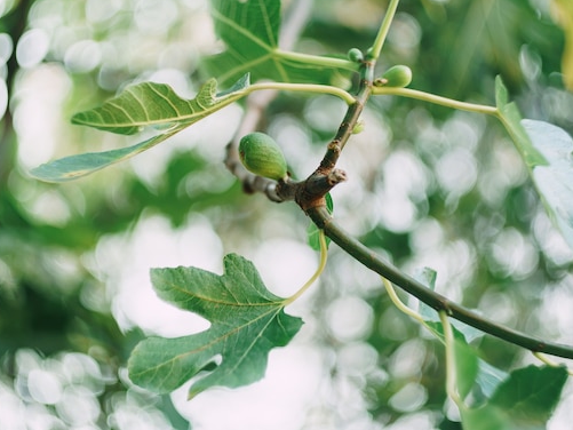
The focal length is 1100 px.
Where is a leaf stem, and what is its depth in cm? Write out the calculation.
Pixel: (435, 100)
Edge pixels: (373, 87), (498, 112)
Apparent size = √((498 - 373)² + (112 - 87)²) = 127 px
Real size ≈ 7.3 cm
Distance = focal length · real size / apparent size = 1100 · 7.3 / 127 = 63.2 cm
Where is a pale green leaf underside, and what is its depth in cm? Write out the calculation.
Pixel: (137, 119)
Edge pixels: (30, 172), (247, 78)
Apparent size = √((247 - 30)² + (172 - 78)²) = 236 px
Real size ≈ 13.0 cm
Distance = focal length · real size / apparent size = 1100 · 13.0 / 236 = 60.6 cm
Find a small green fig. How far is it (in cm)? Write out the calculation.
Pixel: (262, 156)
Edge pixels: (243, 137), (285, 176)
Apparent size = √((285 - 243)² + (176 - 137)²) = 57 px
Real size ≈ 3.1 cm
Distance = focal length · real size / apparent size = 1100 · 3.1 / 57 = 59.8 cm
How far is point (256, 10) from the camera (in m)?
0.793
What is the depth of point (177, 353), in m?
0.607
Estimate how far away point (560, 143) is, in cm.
62.4
